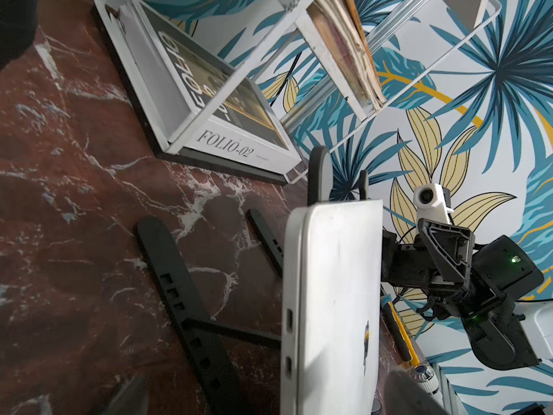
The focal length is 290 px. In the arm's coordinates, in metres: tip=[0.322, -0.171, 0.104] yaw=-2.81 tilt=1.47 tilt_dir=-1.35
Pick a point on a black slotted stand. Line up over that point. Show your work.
Black slotted stand: pixel (183, 294)
Where the gripper would land: (264, 384)
Gap right in the picture ≈ 0.008 m (measured parallel to the ground, though from here the point appears left of the landing spot)
Gap up in the picture ≈ 0.094 m
Picture right, in the arm's axes = (cos(yaw), sin(yaw)) = (cos(-2.81), sin(-2.81)) = (-0.946, -0.326)
Picture up, in the arm's axes = (-sin(yaw), cos(yaw)) = (0.326, -0.946)
Move = gap right · picture right + gap up · picture up = 0.008 · (-0.946, -0.326) + 0.094 · (0.326, -0.946) = (0.023, -0.092) m
Goal = tip + move = (0.322, -0.171) + (0.023, -0.092) = (0.345, -0.263) m
Length of the move = √(0.023² + (-0.092)²) = 0.095 m
Already lined up (within 0.02 m)? 0.095 ≥ 0.02, so no
